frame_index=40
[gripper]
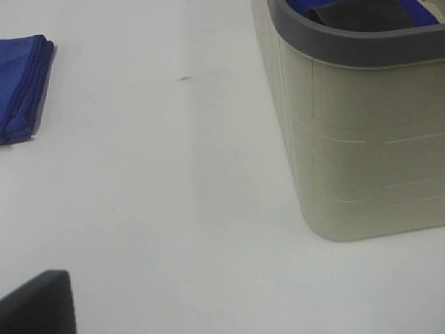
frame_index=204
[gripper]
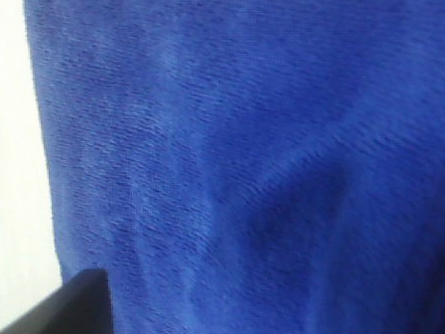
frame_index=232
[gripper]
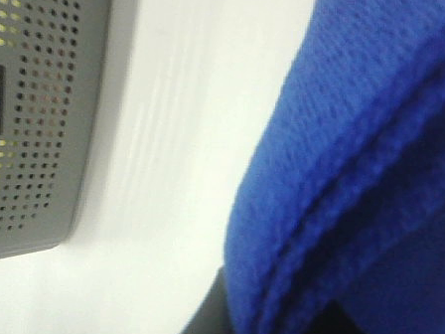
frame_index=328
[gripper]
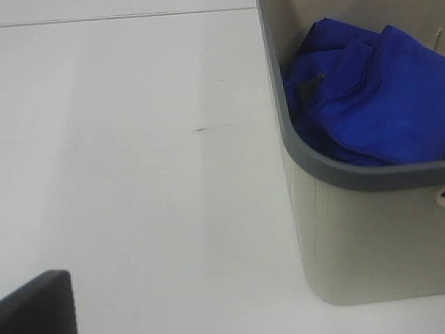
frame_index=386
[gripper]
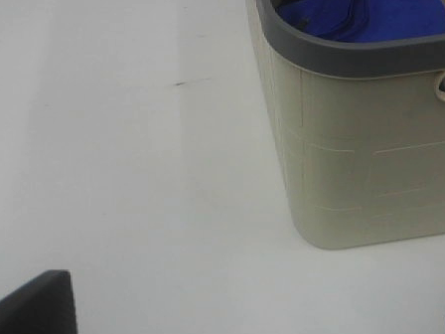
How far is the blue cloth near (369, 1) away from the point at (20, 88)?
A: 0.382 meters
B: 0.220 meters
A: 0.382 meters

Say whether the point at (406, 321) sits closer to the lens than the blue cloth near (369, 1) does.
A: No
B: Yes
B: Yes

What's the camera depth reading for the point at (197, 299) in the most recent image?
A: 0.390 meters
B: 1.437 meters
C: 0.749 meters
A: 0.390 meters

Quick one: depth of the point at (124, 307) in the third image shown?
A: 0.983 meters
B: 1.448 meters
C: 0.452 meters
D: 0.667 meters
C: 0.452 meters

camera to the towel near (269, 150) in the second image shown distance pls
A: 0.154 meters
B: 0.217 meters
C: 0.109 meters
C: 0.109 meters

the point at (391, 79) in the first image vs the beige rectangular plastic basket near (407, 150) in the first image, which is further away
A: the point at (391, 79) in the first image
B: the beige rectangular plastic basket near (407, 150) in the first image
B: the beige rectangular plastic basket near (407, 150) in the first image

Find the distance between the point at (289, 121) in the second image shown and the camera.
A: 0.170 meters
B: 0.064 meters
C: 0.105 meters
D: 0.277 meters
C: 0.105 meters

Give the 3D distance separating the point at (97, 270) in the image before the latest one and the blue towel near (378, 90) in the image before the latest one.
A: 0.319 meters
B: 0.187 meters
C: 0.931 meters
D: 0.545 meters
A: 0.319 meters

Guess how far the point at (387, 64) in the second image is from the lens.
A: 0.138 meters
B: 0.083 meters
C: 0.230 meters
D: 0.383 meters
B: 0.083 meters

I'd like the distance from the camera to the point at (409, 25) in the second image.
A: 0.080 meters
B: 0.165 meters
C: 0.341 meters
A: 0.080 meters

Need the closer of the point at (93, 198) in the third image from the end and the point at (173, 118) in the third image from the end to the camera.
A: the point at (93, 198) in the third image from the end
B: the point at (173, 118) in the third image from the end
B: the point at (173, 118) in the third image from the end

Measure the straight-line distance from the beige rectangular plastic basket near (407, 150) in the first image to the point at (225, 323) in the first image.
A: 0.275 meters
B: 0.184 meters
B: 0.184 meters

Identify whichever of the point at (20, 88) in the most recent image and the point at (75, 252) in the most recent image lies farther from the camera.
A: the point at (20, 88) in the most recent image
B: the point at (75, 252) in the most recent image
A: the point at (20, 88) in the most recent image

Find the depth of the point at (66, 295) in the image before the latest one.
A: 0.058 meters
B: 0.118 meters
B: 0.118 meters

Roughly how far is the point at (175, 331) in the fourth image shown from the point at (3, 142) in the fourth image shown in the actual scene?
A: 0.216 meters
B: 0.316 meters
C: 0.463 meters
B: 0.316 meters

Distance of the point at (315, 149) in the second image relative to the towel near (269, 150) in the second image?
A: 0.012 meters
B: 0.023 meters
A: 0.012 meters

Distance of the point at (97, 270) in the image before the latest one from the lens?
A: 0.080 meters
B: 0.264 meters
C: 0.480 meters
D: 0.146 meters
C: 0.480 meters

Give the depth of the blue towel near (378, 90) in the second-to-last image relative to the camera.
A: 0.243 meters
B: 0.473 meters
B: 0.473 meters

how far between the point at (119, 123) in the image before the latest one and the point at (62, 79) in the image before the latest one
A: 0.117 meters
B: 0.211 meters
A: 0.117 meters

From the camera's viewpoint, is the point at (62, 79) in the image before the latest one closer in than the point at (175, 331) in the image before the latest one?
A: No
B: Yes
A: No

